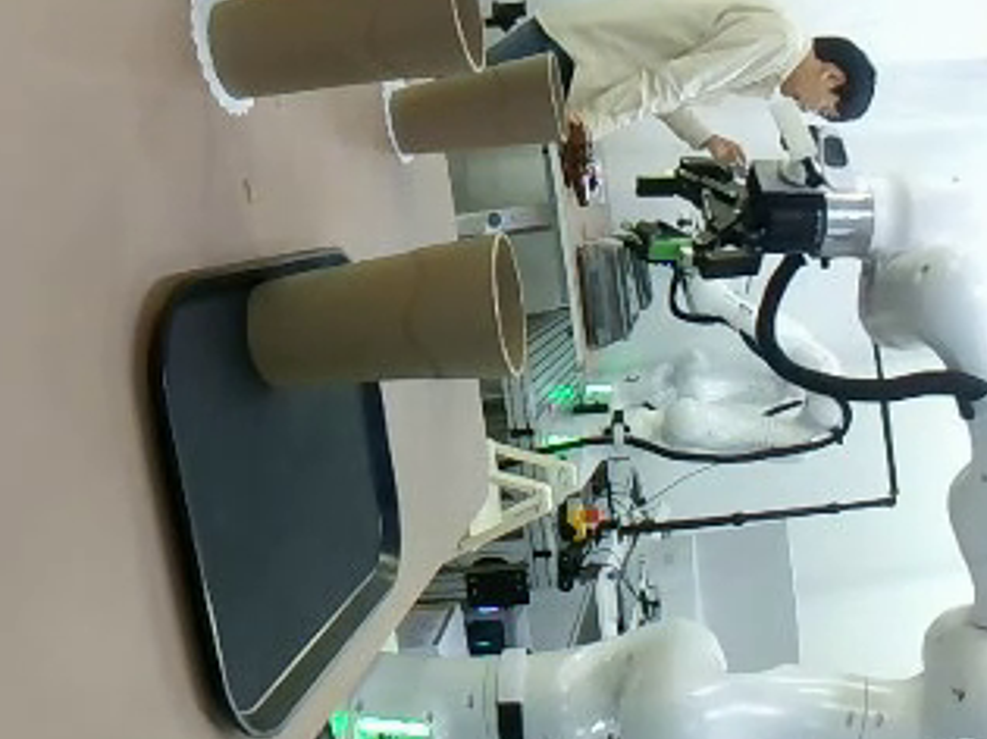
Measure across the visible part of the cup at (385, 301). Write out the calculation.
Real span ~ 6.9 cm
Edges: (383, 259), (389, 378)
Span in pixels = sqrt((389 - 383)**2 + (378 - 259)**2) = 119 px
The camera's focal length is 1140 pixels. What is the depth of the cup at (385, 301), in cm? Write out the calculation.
Distance = focal length * real span / span in pixels = 1140 * 6.9 / 119 = 66.1 cm
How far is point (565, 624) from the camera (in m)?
2.800
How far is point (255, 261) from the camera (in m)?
0.684
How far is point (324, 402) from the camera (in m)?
0.790
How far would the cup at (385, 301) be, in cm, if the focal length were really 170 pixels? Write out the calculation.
Distance = focal length * real span / span in pixels = 170 * 6.9 / 119 = 9.9 cm
